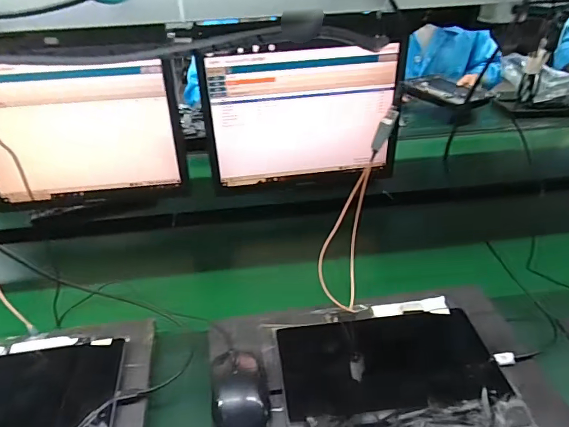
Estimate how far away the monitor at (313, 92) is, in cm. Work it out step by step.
Opposite edges: (197, 81), (405, 50)
True span: about 39.5 cm
Apparent span = sqrt((405 - 197)^2 + (81 - 50)^2) = 210 px
Focal length: about 430 px
Depth = focal length * true span / apparent span = 430 * 39.5 / 210 = 80.9 cm
